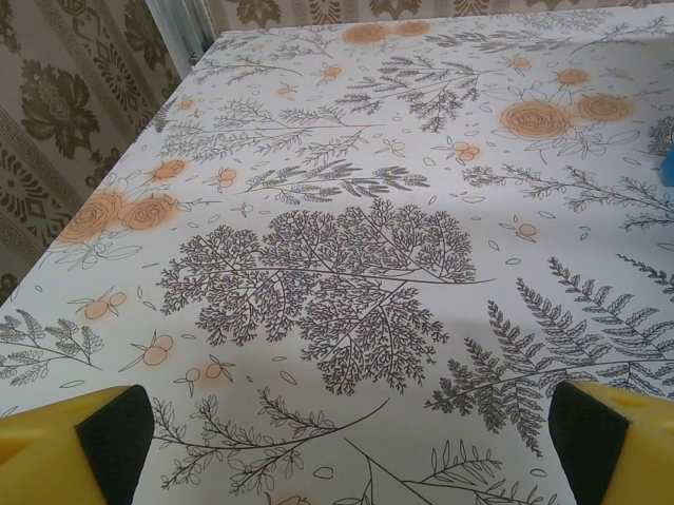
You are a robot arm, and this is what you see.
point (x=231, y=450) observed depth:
152 mm.
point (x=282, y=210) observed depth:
231 mm.
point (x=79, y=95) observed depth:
333 mm.
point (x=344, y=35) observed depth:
362 mm.
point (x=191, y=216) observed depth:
240 mm.
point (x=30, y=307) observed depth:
213 mm.
